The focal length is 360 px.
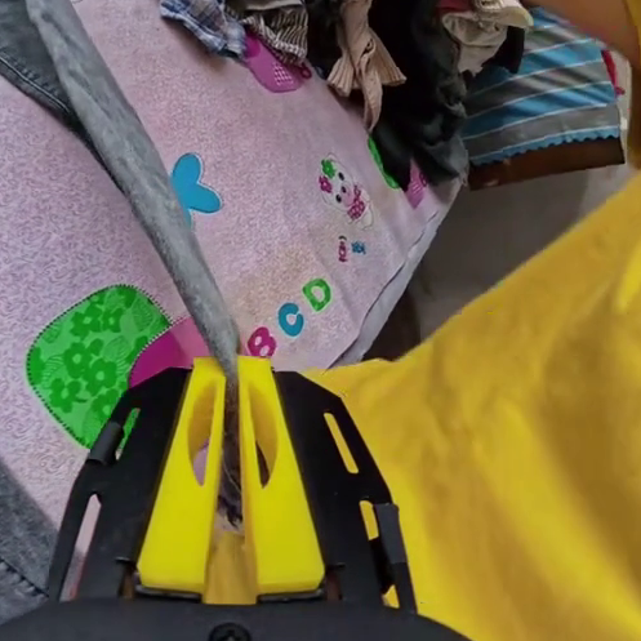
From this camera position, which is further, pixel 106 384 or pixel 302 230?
pixel 302 230

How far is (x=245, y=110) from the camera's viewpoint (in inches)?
16.11

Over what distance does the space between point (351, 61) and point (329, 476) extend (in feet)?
2.281

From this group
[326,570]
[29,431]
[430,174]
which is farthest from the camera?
[430,174]

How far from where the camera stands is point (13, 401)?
0.585ft

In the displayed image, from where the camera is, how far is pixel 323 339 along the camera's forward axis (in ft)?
1.521

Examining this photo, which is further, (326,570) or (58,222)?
(58,222)

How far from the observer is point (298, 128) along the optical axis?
1.614 ft

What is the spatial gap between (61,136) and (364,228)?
45.6cm

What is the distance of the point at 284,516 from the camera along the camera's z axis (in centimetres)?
6.9

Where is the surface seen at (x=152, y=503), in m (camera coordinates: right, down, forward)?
(-0.034, 0.038, 0.063)

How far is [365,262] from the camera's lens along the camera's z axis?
0.579 meters

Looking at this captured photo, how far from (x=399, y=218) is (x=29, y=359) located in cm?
66.2

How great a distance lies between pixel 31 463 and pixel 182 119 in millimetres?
354

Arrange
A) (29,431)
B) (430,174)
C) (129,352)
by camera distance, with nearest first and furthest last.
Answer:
(29,431), (129,352), (430,174)

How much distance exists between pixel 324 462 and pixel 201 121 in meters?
0.387

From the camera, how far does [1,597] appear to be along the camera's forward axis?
0.464 ft

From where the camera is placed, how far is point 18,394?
18.2 centimetres

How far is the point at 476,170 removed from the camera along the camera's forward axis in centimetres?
121.6

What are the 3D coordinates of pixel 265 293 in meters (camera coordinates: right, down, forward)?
(-0.060, -0.030, 0.395)

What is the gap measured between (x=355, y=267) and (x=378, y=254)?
0.084 metres

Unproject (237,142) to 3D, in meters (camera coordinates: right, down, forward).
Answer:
(-0.085, -0.210, 0.392)
